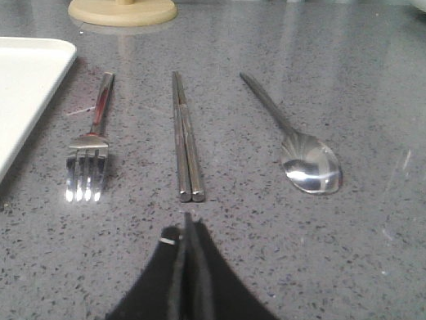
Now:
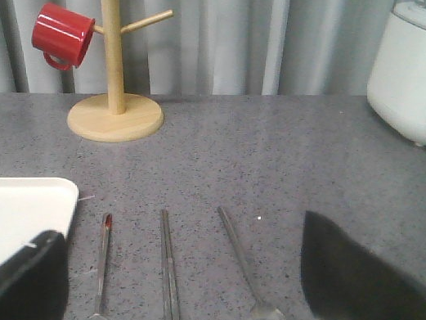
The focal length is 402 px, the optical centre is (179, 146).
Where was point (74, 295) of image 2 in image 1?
[66, 129]
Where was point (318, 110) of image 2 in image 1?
[351, 13]
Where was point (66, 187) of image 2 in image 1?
[62, 45]
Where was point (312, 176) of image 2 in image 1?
[350, 55]
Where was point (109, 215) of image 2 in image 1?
[112, 74]
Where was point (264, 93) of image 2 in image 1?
[289, 1]
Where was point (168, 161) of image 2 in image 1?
[181, 41]
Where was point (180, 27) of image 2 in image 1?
out of view
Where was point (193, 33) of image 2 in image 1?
out of view
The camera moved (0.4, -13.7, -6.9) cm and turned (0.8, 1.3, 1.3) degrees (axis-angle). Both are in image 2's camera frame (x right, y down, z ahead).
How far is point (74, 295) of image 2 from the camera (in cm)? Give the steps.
In image 1: (66, 129)
Lens distortion: small
Corrected for the turn = (66, 129) rotated by (-0.8, -1.3, -1.3) degrees = (56, 137)
Shift in y = 137 - 295 = -158 px
Pixels from centre = 137 - 146 = -9 px
Depth = (focal length * move down - pixels from centre * move ahead) / shift = (402 * (-13.7) - (-9) * (-6.9)) / (-158) = (-5507.4 - 62.1) / (-158) = -5569.5 / (-158) = 35.2 cm
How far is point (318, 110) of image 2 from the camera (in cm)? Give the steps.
In image 1: (351, 13)
Lens distortion: small
Corrected for the turn = (351, 13) rotated by (-0.8, -1.3, -1.3) degrees = (337, 17)
Shift in y = 17 - 110 = -93 px
Pixels from centre = 17 - 146 = -129 px
Depth = (focal length * move down - pixels from centre * move ahead) / shift = (402 * (-13.7) - (-129) * (-6.9)) / (-93) = (-5507.4 - 890.1) / (-93) = -6397.5 / (-93) = 68.8 cm
